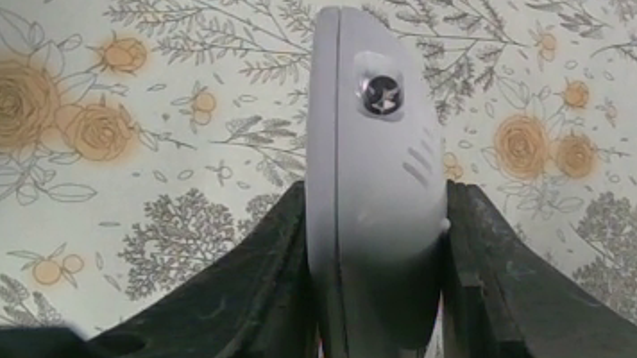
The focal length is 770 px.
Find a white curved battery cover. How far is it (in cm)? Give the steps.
Pixel: (376, 197)
Edge pixels: (310, 265), (437, 265)
Size in the image = 437 - 310 = 127 px
Physical size ~ 1.9 cm
Depth = focal length * physical size / size in the image = 770 * 1.9 / 127 = 11.5 cm
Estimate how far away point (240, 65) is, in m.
0.398
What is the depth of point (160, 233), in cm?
36.8
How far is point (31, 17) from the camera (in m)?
0.357
